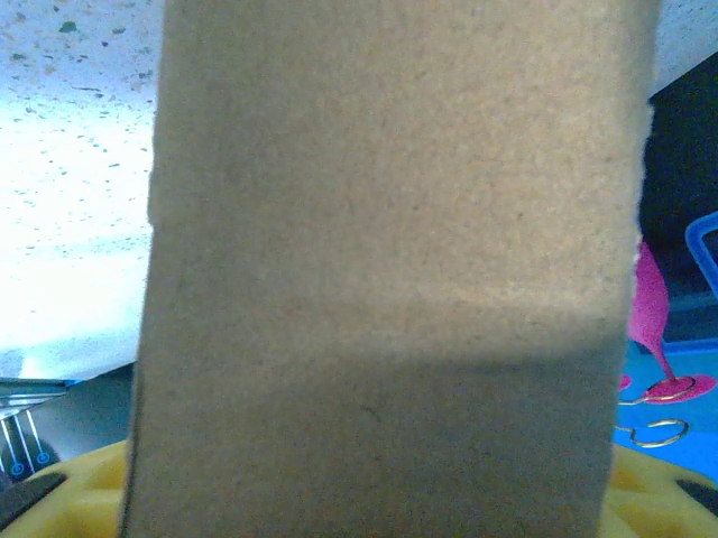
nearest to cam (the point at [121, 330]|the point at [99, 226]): the point at [99, 226]
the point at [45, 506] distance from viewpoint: 6 cm
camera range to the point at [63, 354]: 46 cm
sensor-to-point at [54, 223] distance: 20 cm
